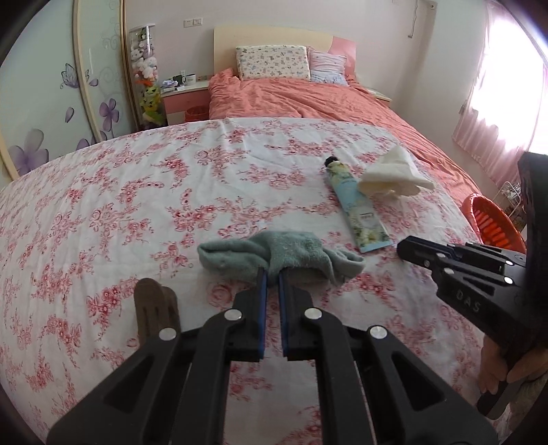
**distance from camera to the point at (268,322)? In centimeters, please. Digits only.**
12.7

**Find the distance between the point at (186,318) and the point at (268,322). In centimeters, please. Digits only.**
5.5

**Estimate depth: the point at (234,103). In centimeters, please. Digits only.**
105.6

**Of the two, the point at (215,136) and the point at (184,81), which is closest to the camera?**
point at (215,136)

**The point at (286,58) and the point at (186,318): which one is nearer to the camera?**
point at (186,318)

